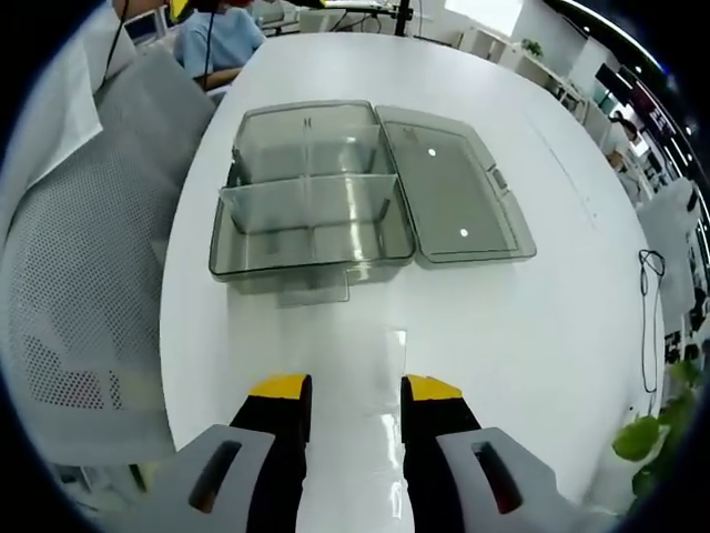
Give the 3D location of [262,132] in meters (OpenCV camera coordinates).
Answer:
(-0.087, -0.131, 0.180)

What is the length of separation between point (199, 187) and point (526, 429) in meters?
0.379

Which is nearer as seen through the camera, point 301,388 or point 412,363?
point 301,388

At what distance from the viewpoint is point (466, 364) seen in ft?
0.487

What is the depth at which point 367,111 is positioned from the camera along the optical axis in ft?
0.580

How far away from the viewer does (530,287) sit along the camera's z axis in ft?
0.575

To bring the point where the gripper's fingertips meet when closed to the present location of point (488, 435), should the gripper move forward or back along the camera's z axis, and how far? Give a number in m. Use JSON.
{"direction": "back", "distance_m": 0.075}

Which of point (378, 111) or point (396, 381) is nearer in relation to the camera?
point (396, 381)

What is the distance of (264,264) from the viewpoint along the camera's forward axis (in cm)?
16.0

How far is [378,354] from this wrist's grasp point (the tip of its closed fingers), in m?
0.026

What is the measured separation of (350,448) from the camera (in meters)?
0.123

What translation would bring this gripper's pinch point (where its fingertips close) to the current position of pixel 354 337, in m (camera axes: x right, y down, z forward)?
(-0.005, -0.019, 0.025)

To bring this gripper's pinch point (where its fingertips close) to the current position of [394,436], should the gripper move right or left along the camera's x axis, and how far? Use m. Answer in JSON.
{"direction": "right", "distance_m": 0.022}

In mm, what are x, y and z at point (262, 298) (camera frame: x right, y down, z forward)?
(-65, 18, 153)

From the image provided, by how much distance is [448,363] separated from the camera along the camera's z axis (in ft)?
0.486

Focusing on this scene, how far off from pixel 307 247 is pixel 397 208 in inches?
2.74

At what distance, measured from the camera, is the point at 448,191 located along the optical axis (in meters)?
0.171

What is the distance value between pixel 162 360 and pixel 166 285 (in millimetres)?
61

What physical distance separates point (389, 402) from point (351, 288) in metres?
0.083

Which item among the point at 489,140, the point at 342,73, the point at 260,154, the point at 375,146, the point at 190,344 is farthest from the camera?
the point at 342,73

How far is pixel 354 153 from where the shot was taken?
205 millimetres

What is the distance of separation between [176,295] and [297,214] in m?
0.118

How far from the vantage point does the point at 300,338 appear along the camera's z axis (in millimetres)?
147

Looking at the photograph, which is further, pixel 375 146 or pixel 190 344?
pixel 375 146

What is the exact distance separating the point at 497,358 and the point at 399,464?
10.9 cm

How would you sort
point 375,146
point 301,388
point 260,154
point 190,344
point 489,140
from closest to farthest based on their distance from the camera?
point 301,388 → point 190,344 → point 375,146 → point 260,154 → point 489,140

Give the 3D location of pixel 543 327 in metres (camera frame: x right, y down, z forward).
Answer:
(0.174, 0.051, 0.162)
